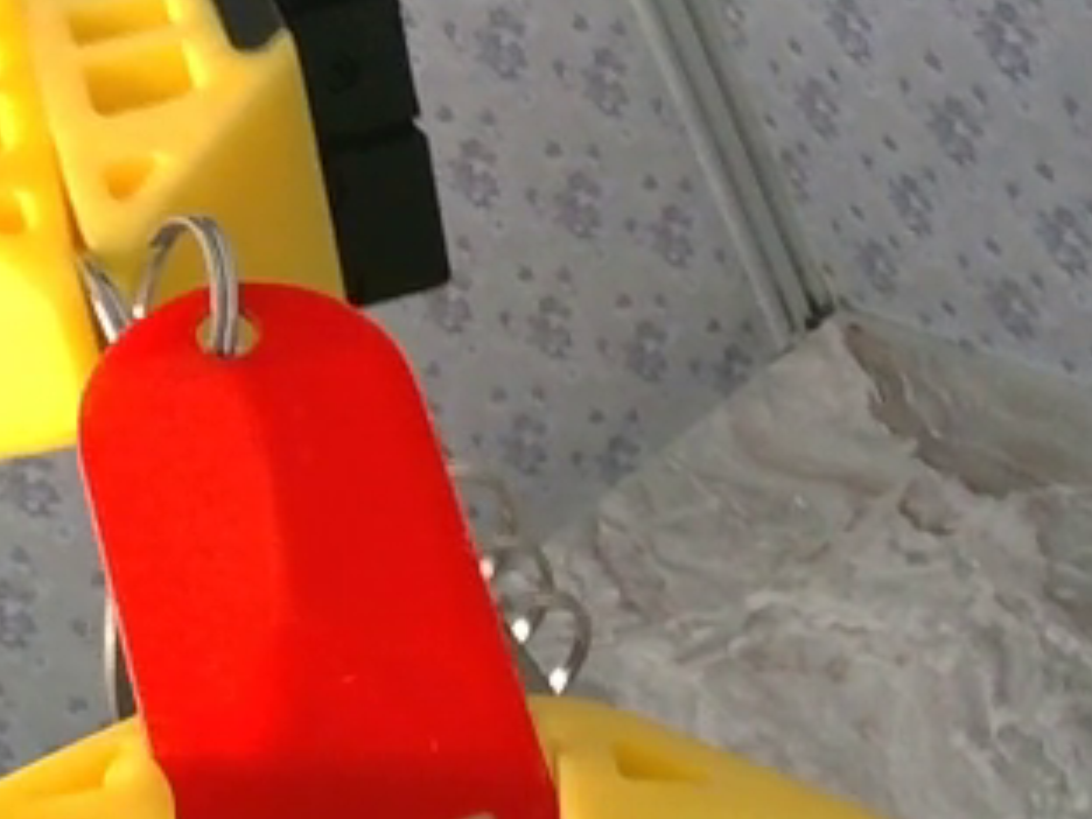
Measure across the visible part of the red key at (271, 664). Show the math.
Physical size ≈ 2.1 cm
Edge pixels: (139, 705), (490, 597)
Size in the image = √((490 - 139)² + (705 - 597)²) = 367 px
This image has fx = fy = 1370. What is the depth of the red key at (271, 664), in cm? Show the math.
Depth = focal length × physical size / size in the image = 1370 × 2.1 / 367 = 7.8 cm
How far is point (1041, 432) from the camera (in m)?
0.794
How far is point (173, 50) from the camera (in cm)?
13.7
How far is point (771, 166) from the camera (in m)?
0.974
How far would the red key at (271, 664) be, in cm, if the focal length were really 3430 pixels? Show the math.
Depth = focal length × physical size / size in the image = 3430 × 2.1 / 367 = 19.6 cm
